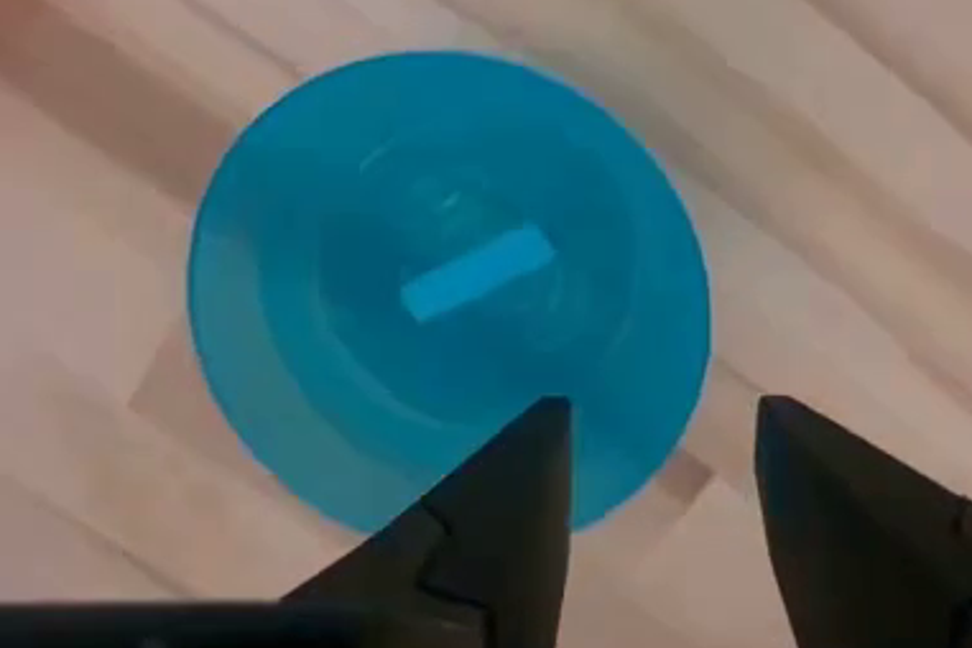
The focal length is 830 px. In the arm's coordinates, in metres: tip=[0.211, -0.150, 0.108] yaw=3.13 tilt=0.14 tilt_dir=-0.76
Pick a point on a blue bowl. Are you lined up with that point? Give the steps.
Blue bowl: pixel (447, 271)
Where the gripper would land: (683, 242)
Offset right in the image ≈ -0.063 m
Offset up in the image ≈ -0.009 m
Image right, in the arm's axes = (cos(yaw), sin(yaw)) = (cos(3.13), sin(3.13)) = (-1.000, 0.012)
Image up, in the arm's axes = (-sin(yaw), cos(yaw)) = (-0.012, -1.000)
Move = offset right · image right + offset up · image up = -0.063 · (-1.000, 0.012) + (-0.009) · (-0.012, -1.000) = (0.063, 0.008) m
Goal = tip + move = (0.211, -0.150) + (0.063, 0.008) = (0.274, -0.142) m
Distance to move = √(0.063² + 0.008²) = 0.064 m
Lined up (within 0.02 m)? 0.064 ≥ 0.02, so no
